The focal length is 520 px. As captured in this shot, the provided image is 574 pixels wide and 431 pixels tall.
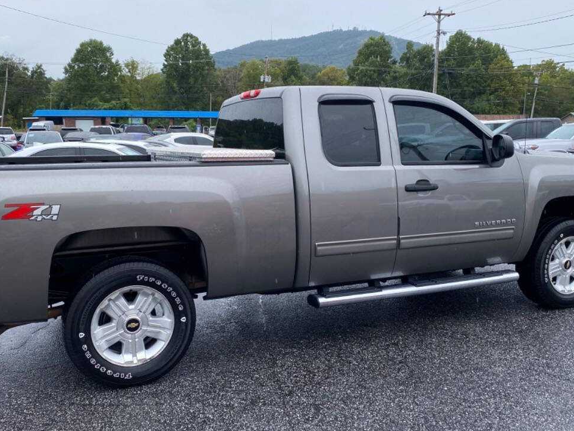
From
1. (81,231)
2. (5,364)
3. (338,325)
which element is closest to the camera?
(81,231)

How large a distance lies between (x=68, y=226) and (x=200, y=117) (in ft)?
221

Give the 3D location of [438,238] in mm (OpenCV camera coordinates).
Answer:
(1225, 184, 4239)

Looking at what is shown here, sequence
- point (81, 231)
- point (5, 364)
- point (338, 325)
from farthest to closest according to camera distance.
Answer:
point (338, 325) → point (5, 364) → point (81, 231)

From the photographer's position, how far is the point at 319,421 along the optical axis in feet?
10.3

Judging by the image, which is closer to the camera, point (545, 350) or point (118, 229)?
point (118, 229)

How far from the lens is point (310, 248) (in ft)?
12.5

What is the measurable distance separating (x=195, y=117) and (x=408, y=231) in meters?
68.9

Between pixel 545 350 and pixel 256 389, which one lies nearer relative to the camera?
pixel 256 389

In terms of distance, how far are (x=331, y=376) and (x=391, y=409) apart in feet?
1.81

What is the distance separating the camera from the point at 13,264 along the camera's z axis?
121 inches

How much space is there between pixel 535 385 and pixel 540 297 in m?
1.54

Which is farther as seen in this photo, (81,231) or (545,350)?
(545,350)

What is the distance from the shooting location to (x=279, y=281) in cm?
383

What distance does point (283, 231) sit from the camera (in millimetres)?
3679

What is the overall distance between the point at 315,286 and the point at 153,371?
4.35 feet

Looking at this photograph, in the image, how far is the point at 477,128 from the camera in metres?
4.44

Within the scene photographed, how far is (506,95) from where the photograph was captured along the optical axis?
261 ft

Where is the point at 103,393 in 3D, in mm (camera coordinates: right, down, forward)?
(-1220, 1185, 3452)

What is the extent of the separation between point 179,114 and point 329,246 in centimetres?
6625

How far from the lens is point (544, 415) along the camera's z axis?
10.6 feet

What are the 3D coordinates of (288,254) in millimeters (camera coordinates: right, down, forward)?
(12, 279, 3744)

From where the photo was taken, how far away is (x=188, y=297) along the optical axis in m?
3.58
